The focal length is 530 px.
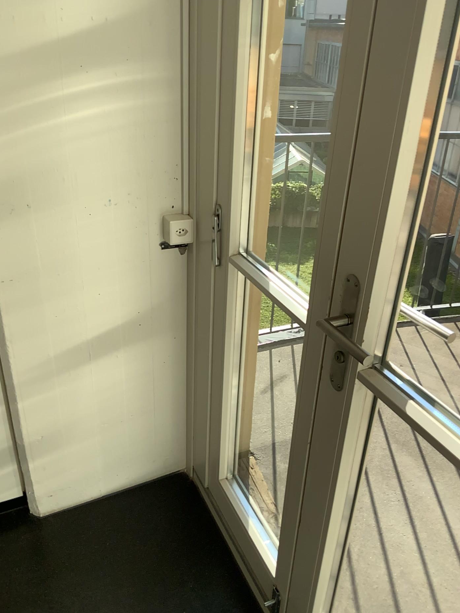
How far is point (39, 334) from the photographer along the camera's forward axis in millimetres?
1474

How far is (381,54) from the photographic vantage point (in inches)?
28.6

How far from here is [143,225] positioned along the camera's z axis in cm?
147

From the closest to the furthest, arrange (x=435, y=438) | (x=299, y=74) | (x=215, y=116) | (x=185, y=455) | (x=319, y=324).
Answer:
(x=435, y=438) < (x=319, y=324) < (x=215, y=116) < (x=299, y=74) < (x=185, y=455)

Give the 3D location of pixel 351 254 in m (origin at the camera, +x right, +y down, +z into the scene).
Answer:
(0.20, -0.09, 0.87)

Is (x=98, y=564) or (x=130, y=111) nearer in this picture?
(x=130, y=111)

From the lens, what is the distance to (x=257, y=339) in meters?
1.84

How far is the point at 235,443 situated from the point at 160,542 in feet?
1.28

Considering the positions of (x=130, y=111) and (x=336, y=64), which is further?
(x=336, y=64)

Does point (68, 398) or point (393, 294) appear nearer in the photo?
point (393, 294)

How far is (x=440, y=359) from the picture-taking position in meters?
2.39

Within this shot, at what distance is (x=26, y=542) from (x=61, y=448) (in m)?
0.31

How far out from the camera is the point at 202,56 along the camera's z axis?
49.2 inches

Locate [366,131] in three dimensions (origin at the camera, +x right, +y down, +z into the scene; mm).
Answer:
(203, -261, 780)

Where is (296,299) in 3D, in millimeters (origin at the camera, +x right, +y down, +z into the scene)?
(150, -16, 1182)

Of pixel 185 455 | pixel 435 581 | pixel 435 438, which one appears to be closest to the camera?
pixel 435 438

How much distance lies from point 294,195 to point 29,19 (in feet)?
2.82

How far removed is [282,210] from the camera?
1650mm

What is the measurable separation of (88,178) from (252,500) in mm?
1057

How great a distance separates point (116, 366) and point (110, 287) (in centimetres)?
27

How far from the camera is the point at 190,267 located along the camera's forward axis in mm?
1534

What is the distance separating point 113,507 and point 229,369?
707 millimetres

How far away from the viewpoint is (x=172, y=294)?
1.61 meters
